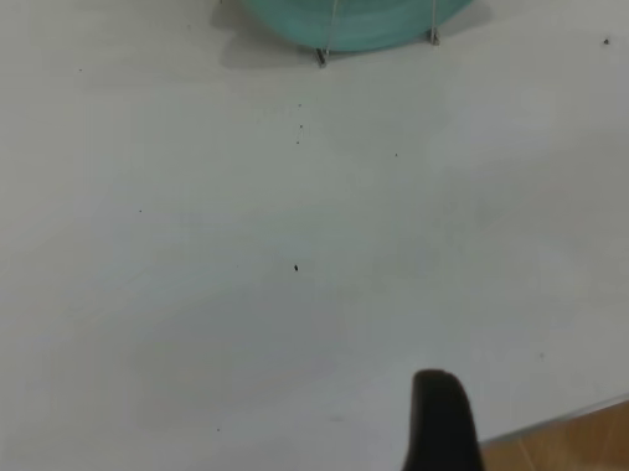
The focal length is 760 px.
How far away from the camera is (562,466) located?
1.25m

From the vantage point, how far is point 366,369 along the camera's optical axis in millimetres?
441

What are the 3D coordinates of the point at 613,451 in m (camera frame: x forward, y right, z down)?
(1.267, 0.498, 0.362)

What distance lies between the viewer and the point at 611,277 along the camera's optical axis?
0.47m

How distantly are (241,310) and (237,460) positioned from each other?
0.09m

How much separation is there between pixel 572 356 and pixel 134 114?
325 mm

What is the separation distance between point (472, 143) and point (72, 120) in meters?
0.27

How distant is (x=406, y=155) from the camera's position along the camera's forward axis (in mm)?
511

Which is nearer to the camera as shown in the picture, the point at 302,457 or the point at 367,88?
the point at 302,457

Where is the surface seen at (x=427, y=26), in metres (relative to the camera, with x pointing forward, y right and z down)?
(0.548, 0.081, -0.149)

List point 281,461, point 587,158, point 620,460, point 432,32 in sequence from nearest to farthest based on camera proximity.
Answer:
point 281,461, point 587,158, point 432,32, point 620,460

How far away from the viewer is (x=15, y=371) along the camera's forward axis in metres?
0.44

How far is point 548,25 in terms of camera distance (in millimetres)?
567

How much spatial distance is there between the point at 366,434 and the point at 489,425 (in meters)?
0.07

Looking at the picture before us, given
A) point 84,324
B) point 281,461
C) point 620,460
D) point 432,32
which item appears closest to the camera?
point 281,461

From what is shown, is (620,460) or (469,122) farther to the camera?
(620,460)

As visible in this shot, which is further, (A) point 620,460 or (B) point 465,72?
(A) point 620,460

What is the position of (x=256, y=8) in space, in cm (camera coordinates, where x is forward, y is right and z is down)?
(51.6, -3.9, -15.3)

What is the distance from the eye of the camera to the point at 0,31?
56.2 cm

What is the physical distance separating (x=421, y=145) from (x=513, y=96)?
79 millimetres

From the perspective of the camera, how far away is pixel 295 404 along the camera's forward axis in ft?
1.41

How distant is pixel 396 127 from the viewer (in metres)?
0.52

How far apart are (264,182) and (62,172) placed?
5.24 inches
